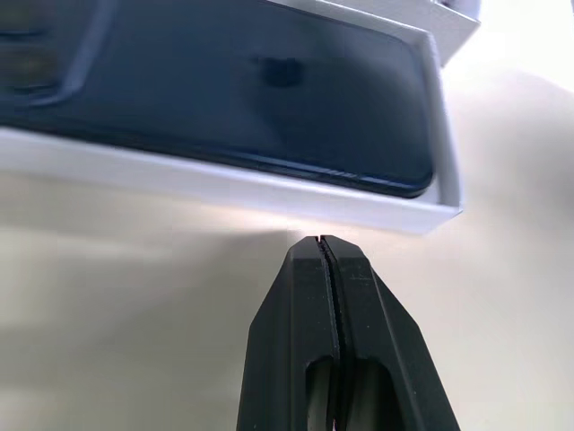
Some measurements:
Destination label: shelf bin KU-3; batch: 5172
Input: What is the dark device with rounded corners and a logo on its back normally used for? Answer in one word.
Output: Communication
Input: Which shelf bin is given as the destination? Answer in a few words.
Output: KU-3
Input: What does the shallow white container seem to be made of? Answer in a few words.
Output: Cardboard or stiff paperboard
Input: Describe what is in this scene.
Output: A dark blue smartphone lies face down in a shallow white box on a pale surface, with part of another white box-like object at the top right. The black jaws of a gripper point up from the bottom of the view, close together. The phone's back shows an apple-shaped logo, and part of its camera area is visible at the left.
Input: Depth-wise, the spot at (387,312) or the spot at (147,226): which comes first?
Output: the spot at (387,312)
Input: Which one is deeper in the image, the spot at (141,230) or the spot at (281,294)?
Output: the spot at (141,230)
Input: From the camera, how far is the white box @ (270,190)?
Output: 11.1cm
